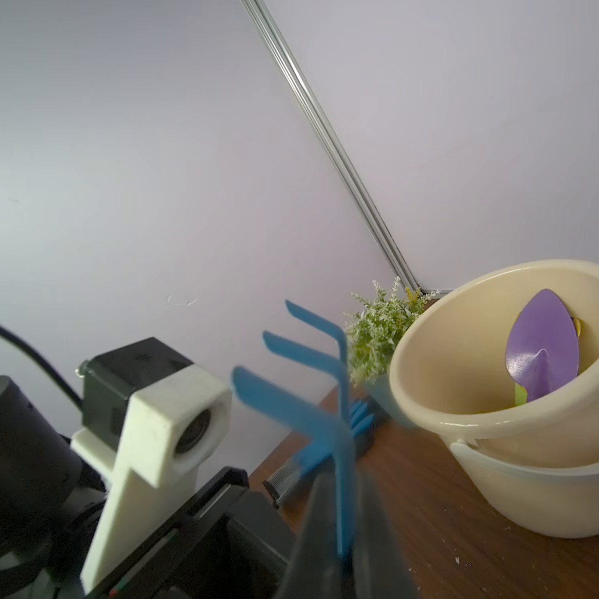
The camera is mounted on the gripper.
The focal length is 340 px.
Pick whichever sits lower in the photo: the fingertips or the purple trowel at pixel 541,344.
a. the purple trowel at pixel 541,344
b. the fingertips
b
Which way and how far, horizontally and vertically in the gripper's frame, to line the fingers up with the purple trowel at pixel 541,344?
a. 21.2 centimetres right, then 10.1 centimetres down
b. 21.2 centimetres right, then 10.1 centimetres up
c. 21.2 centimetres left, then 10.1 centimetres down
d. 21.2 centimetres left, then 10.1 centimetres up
a
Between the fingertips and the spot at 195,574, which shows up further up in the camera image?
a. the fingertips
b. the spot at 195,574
a
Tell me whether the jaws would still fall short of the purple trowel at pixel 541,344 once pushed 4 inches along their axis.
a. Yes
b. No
a
